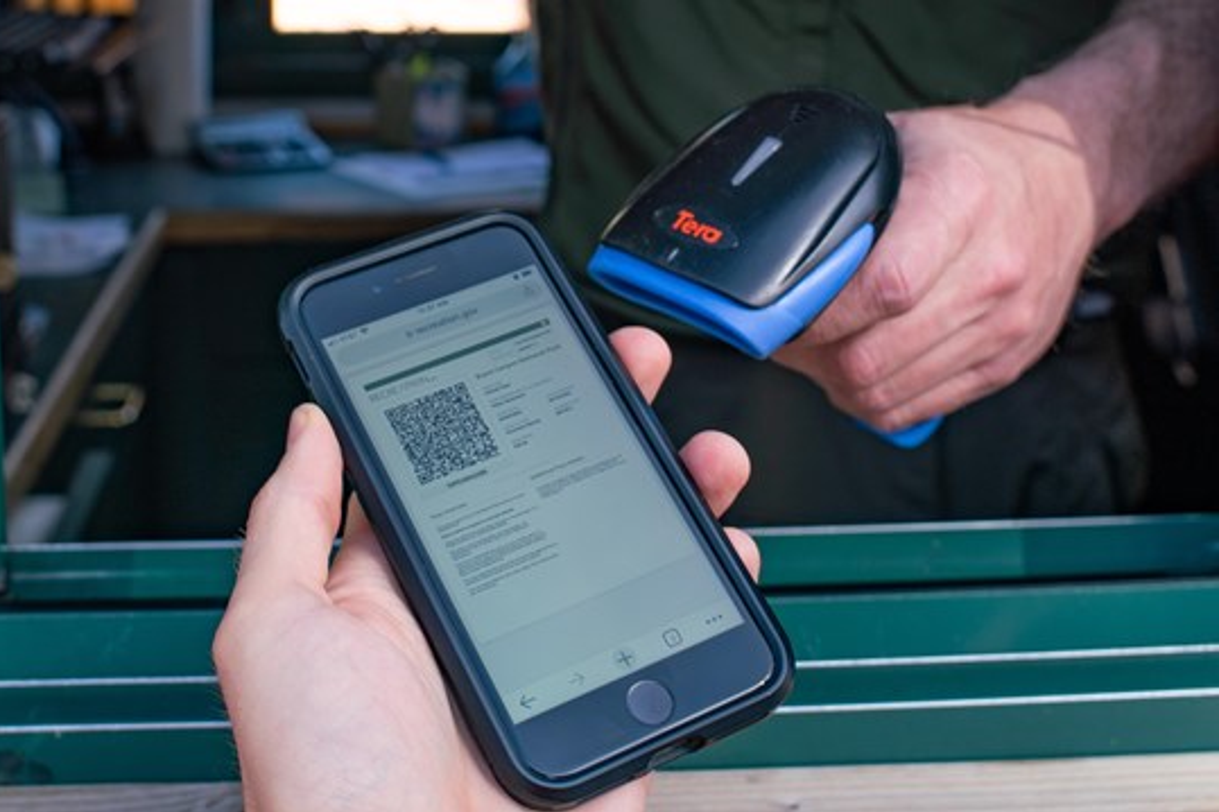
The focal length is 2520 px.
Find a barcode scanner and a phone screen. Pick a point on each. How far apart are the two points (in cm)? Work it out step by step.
Barcode scanner: pixel (761, 220), depth ≈ 65.3 cm
Phone screen: pixel (528, 487), depth ≈ 64.3 cm
Difference in the image plane ≈ 9.2 cm
Depth difference = 65.3 - 64.3 = 1.0 cm
Total distance = sqrt(difference in the image plane^2 + depth difference^2) = sqrt(9.2^2 + 1.0^2) = 9.3 cm
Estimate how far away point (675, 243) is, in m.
0.650
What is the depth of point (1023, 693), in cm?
68.6
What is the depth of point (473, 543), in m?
0.630
